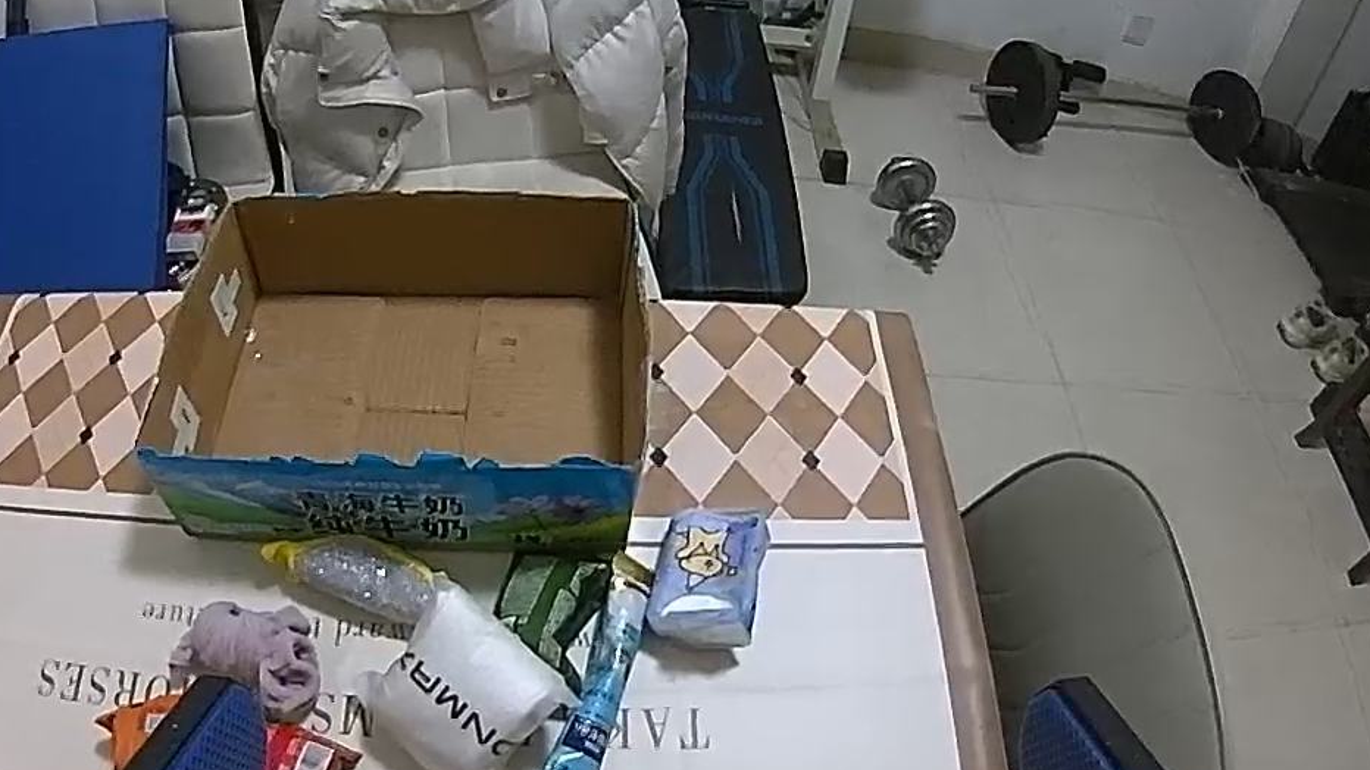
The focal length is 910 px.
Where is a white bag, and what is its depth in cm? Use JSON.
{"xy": [466, 695], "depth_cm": 48.7}
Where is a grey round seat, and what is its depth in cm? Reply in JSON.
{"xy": [1070, 550], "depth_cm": 58.2}
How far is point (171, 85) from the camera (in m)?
1.12
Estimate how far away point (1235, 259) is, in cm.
205.7
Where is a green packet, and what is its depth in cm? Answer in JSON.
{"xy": [547, 603], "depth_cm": 55.3}
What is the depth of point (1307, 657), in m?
1.35
